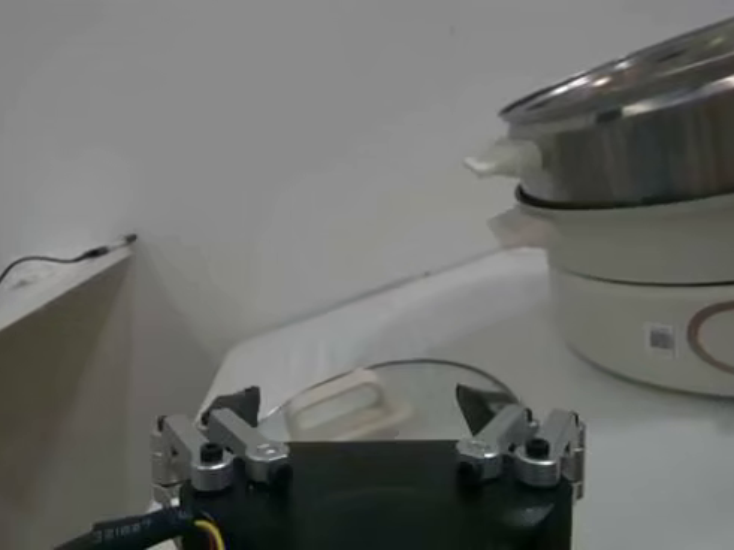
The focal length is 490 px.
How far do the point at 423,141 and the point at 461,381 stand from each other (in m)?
0.385

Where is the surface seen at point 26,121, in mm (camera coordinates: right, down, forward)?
(-506, -227, 691)

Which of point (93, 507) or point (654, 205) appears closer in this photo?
point (654, 205)

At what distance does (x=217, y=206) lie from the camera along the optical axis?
0.736 metres

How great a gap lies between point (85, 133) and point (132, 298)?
0.853 feet

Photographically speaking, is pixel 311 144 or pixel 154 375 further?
pixel 154 375

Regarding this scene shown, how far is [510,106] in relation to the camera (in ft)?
1.499

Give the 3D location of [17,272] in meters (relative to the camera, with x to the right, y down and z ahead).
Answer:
(-0.525, -0.003, 0.696)

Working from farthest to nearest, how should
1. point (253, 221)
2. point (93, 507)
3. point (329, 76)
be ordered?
point (93, 507) > point (253, 221) > point (329, 76)

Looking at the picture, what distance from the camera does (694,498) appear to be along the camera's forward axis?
28.4 cm

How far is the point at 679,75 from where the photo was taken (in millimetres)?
269

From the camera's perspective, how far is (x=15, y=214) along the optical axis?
2.393ft

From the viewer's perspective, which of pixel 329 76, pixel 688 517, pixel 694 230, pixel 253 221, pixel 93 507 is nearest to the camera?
pixel 688 517

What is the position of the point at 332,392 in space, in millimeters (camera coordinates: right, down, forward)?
(-30, 100, 417)

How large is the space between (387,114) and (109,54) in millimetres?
403

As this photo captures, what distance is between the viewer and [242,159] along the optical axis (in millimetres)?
716

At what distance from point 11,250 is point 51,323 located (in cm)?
13.3

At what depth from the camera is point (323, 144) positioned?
0.715 meters

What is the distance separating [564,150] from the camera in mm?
334

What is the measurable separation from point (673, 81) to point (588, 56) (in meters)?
0.488

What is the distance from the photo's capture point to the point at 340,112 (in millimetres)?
703

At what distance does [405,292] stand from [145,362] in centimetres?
45.3

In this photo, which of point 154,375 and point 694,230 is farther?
point 154,375
